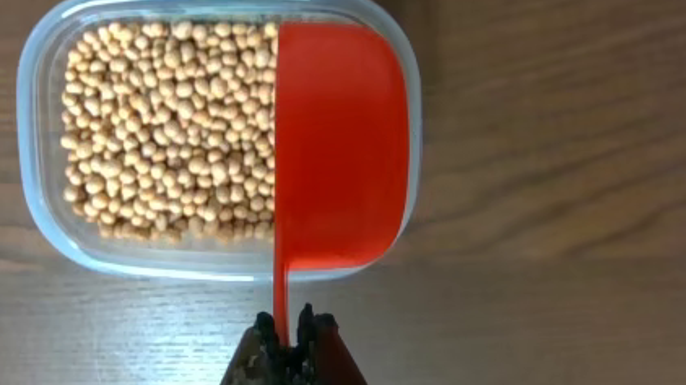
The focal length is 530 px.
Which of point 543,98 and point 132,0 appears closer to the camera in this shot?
point 132,0

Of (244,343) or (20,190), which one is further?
(20,190)

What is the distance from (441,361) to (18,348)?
0.241 m

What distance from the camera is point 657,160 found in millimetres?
288

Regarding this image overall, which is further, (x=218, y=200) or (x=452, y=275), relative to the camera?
(x=452, y=275)

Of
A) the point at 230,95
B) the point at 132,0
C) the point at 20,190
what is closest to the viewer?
the point at 132,0

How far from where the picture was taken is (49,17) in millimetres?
188

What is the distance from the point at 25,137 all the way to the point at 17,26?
9.9 cm

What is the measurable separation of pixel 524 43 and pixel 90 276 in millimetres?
261

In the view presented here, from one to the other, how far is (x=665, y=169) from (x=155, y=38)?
25.9cm

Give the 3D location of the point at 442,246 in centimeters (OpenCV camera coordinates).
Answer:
(5.2, 2.8, 29.0)

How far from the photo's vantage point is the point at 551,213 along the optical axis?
0.953 ft

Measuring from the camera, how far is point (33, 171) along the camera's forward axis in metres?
0.198

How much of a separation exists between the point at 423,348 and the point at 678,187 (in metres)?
0.155

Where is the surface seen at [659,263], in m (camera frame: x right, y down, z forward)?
(0.163, 0.037, 0.299)

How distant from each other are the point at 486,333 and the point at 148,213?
19.2cm

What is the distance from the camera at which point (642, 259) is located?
298 mm

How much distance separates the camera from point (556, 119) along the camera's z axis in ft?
0.923

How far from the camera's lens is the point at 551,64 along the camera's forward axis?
276mm

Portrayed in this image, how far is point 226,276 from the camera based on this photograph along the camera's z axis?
211mm

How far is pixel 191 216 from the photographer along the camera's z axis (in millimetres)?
226

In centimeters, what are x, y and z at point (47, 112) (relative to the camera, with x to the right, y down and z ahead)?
(-12.1, -3.3, 20.2)

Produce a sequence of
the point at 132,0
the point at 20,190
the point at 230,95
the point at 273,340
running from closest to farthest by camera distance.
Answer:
the point at 273,340
the point at 132,0
the point at 230,95
the point at 20,190
